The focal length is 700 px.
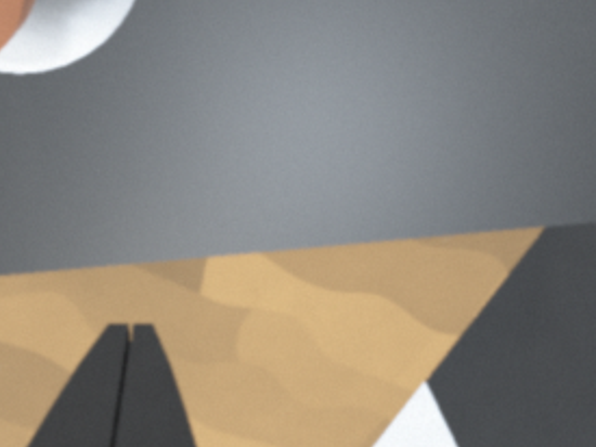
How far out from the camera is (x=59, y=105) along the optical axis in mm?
295

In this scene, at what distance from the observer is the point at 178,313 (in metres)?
0.360

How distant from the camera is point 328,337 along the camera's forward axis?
15.02 inches

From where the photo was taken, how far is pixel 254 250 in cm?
34.7

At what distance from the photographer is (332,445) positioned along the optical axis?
0.420 meters

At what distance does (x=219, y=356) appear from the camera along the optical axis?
1.236ft

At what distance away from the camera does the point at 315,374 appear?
0.392m

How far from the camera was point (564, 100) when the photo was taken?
1.100ft

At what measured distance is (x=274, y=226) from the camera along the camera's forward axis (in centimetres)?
34.2
